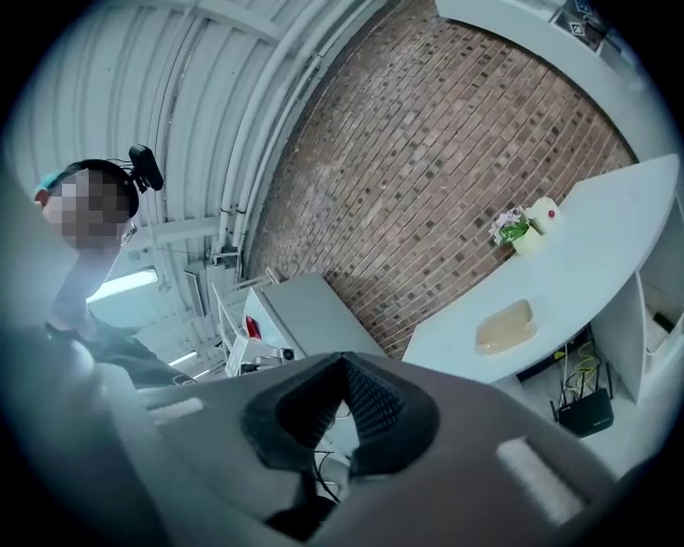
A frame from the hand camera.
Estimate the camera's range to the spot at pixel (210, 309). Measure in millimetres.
2296 mm
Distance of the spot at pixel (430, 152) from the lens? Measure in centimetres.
65.3 cm
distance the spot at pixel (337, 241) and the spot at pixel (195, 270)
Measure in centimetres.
188.4 cm
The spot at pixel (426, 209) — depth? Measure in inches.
29.7 in
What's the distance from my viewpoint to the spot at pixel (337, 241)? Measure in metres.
1.133 m
